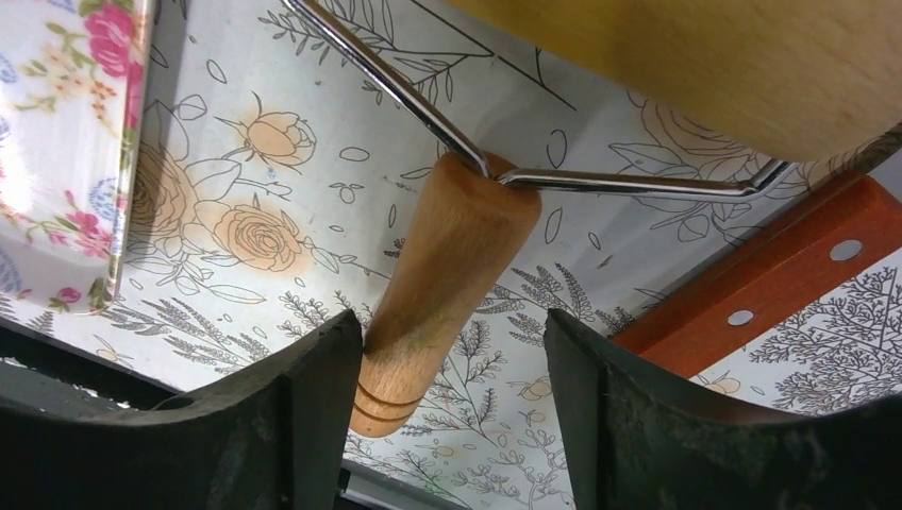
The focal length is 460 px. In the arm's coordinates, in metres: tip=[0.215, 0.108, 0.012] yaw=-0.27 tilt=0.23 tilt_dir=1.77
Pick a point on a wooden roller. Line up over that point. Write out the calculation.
Wooden roller: pixel (474, 215)
Spot straight below the gripper: (452, 316)
Error right in the image ≈ 0.007 m
Error up in the image ≈ 0.053 m
Image right, in the arm's axes = (cos(yaw), sin(yaw)) = (cos(-0.27), sin(-0.27)) = (0.964, -0.267)
Image up, in the arm's axes = (-sin(yaw), cos(yaw)) = (0.267, 0.964)
Move = error right × image right + error up × image up = 0.007 × (0.964, -0.267) + 0.053 × (0.267, 0.964) = (0.021, 0.049) m
New position = tip + move = (0.215, 0.108) + (0.021, 0.049) = (0.236, 0.157) m
Length of the move = √(0.021² + 0.049²) = 0.053 m
Lined up to begin with (within 0.02 m)? 0.053 ≥ 0.02, so no
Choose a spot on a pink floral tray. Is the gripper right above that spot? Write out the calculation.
Pink floral tray: pixel (73, 41)
Spot straight below the gripper: (452, 316)
Error right in the image ≈ -0.093 m
Error up in the image ≈ 0.081 m
Image right, in the arm's axes = (cos(yaw), sin(yaw)) = (cos(-0.27), sin(-0.27)) = (0.964, -0.267)
Image up, in the arm's axes = (-sin(yaw), cos(yaw)) = (0.267, 0.964)
Move = error right × image right + error up × image up = -0.093 × (0.964, -0.267) + 0.081 × (0.267, 0.964) = (-0.068, 0.103) m
New position = tip + move = (0.215, 0.108) + (-0.068, 0.103) = (0.147, 0.211) m
Length of the move = √((-0.068)² + 0.103²) = 0.123 m
Lined up (within 0.02 m)? 0.123 ≥ 0.02, so no
